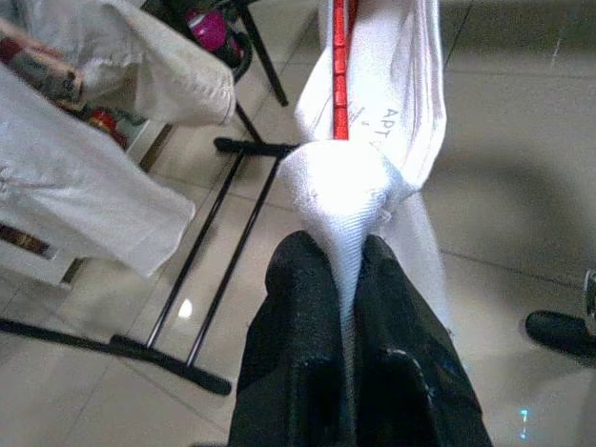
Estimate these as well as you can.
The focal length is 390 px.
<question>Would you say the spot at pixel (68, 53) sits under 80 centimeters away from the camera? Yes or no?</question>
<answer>yes</answer>
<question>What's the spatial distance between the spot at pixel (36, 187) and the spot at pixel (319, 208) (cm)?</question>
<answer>approximately 66.2 centimeters</answer>
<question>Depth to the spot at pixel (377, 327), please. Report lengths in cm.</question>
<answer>approximately 6.1 centimeters</answer>
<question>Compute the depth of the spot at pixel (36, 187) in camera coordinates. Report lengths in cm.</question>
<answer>approximately 59.4 centimeters</answer>
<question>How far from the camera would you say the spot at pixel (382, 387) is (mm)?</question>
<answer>approximately 60 millimeters</answer>
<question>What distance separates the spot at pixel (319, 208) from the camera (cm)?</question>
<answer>approximately 7.3 centimeters</answer>
